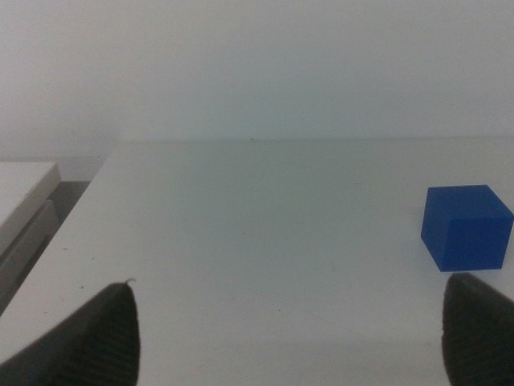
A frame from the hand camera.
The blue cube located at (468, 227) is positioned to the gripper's right.
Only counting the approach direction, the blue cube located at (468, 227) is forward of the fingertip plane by 25 cm.
